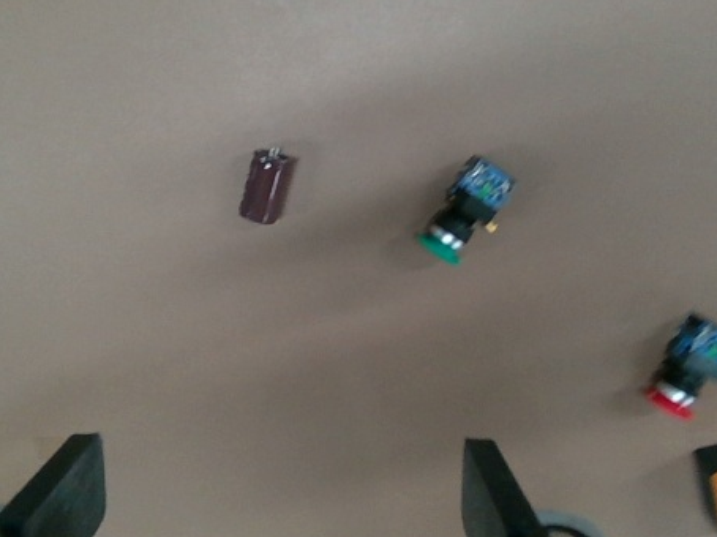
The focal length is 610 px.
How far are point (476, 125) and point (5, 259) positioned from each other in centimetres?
39.6

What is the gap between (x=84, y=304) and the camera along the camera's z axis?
0.50 metres

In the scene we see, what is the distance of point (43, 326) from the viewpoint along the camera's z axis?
51.0cm

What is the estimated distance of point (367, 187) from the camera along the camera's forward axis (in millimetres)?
471

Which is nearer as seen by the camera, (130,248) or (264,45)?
(264,45)

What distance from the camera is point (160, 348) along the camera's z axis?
516 mm

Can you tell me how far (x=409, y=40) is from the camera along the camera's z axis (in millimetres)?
437

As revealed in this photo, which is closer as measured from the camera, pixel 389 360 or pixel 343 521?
pixel 389 360

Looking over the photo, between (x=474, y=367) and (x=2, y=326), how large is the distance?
402 mm

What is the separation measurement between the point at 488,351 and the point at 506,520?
40.3 cm

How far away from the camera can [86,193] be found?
474mm

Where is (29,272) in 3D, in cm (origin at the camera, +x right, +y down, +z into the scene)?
(-27.4, 0.4, 49.6)

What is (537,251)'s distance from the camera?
0.49m

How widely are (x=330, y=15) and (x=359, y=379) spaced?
0.959 feet

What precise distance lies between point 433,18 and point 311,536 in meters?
0.46

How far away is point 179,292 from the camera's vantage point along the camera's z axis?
0.50 meters

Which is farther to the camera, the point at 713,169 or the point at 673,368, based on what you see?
the point at 673,368

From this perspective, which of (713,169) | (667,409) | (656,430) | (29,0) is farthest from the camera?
(656,430)

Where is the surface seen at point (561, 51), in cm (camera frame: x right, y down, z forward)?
(14.7, -15.7, 43.9)

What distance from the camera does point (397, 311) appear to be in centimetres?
50.3

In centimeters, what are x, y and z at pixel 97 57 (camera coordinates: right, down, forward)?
(-19.7, -15.9, 44.1)

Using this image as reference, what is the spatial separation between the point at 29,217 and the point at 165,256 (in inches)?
4.53

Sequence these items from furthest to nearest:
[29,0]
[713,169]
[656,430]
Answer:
[656,430]
[713,169]
[29,0]
